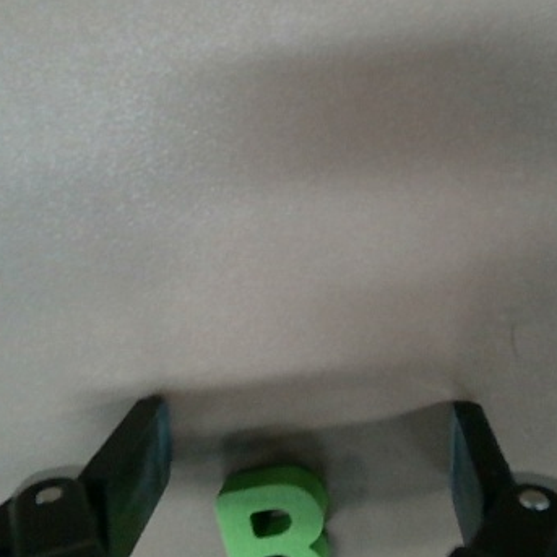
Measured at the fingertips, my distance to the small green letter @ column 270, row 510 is 2 cm.
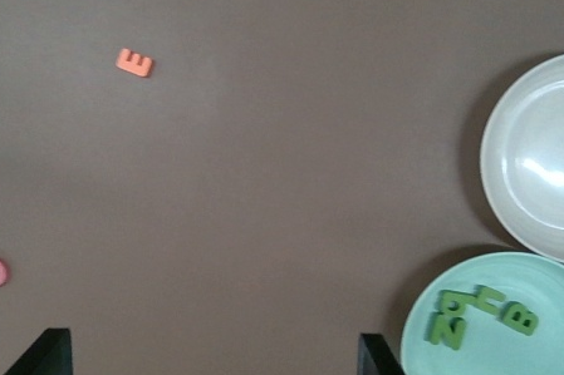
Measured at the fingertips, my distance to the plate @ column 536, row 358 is 45 cm.
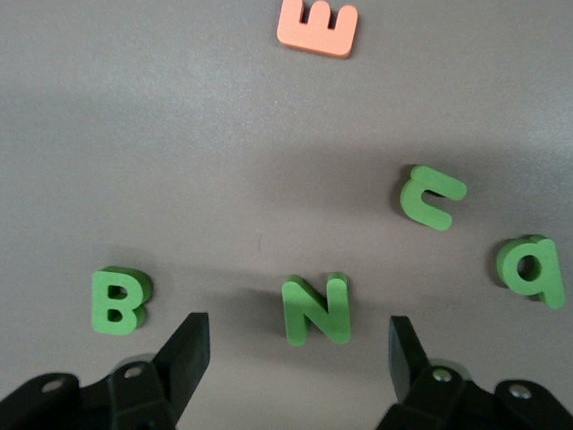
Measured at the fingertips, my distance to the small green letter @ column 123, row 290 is 9 cm.
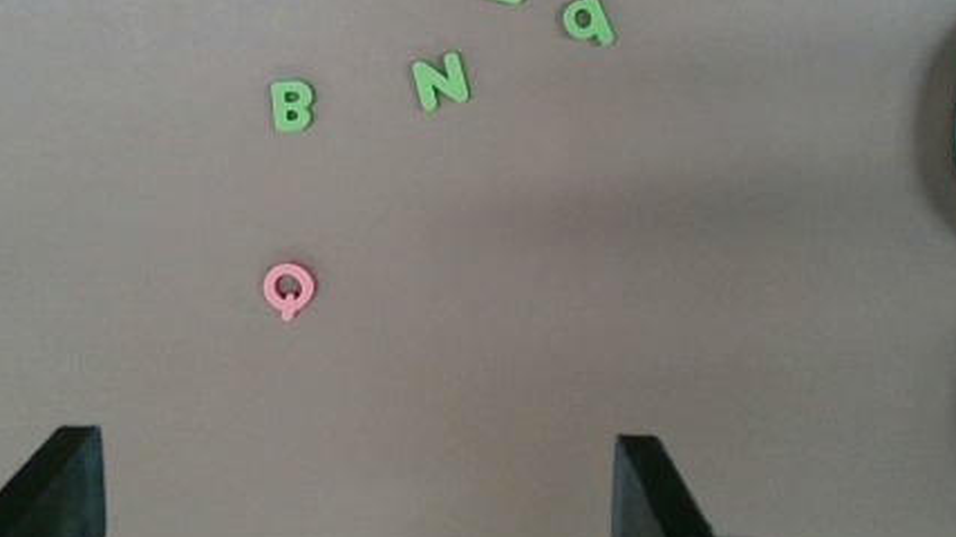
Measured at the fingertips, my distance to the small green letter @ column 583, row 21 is 42 cm.
